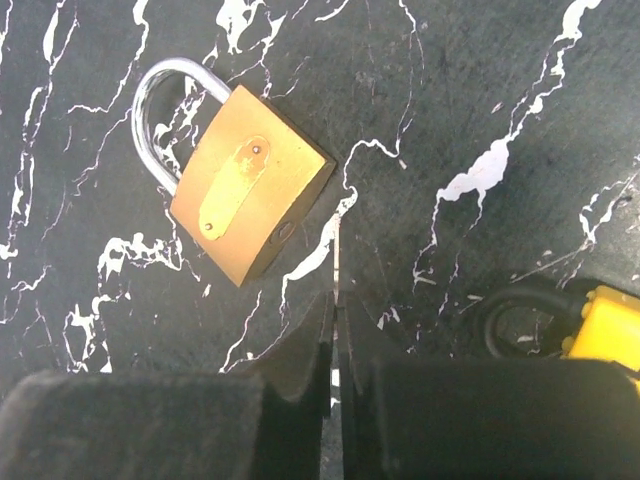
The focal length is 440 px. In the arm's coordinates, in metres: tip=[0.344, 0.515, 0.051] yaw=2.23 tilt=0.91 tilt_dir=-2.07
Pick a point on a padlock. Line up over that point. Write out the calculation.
Padlock: at (246, 190)
Where the gripper would land: (352, 284)
Error right in the picture ≈ -0.035 m
Error up in the picture ≈ 0.038 m
Picture right, in the arm's axes = (cos(yaw), sin(yaw)) = (cos(2.23), sin(2.23)) = (-0.612, 0.790)
Picture up, in the arm's axes = (-sin(yaw), cos(yaw)) = (-0.790, -0.612)
Move = error right × picture right + error up × picture up = -0.035 × (-0.612, 0.790) + 0.038 × (-0.790, -0.612) = (-0.009, -0.051) m
New position = tip + move = (0.344, 0.515) + (-0.009, -0.051) = (0.335, 0.464) m
Length of the move = √((-0.009)² + (-0.051)²) = 0.052 m
Lined up before the move (within 0.02 m)? 0.052 ≥ 0.02, so no
